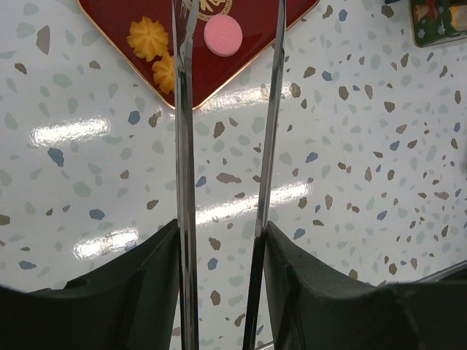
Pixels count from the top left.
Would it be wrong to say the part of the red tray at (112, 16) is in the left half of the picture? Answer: no
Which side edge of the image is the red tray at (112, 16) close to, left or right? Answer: left
